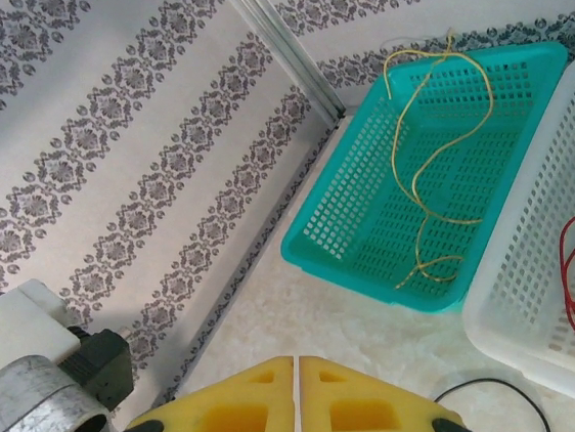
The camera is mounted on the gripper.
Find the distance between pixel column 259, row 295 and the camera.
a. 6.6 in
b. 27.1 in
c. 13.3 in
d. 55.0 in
b
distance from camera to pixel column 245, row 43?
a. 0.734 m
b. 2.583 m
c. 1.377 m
a
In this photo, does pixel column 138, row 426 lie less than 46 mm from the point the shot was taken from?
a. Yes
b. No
b
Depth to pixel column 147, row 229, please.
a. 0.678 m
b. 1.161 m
a
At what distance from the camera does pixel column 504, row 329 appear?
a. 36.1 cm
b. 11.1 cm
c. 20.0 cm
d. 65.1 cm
a
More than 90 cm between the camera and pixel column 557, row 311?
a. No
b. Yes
a
